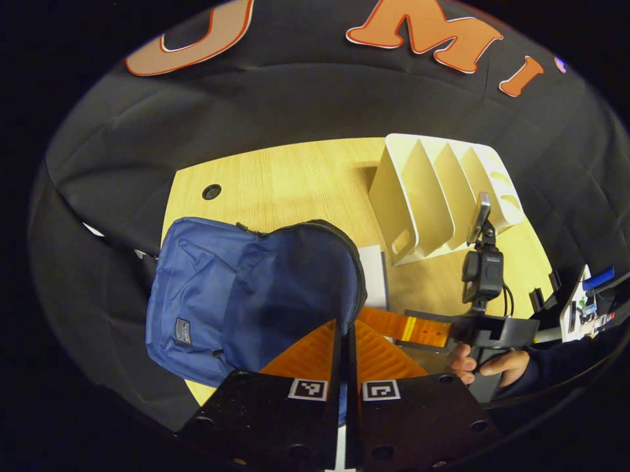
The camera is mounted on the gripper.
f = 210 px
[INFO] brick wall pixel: No brick wall visible.
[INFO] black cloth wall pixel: <315, 92>
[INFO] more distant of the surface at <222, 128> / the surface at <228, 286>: The surface at <222, 128>.
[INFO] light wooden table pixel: <289, 177>
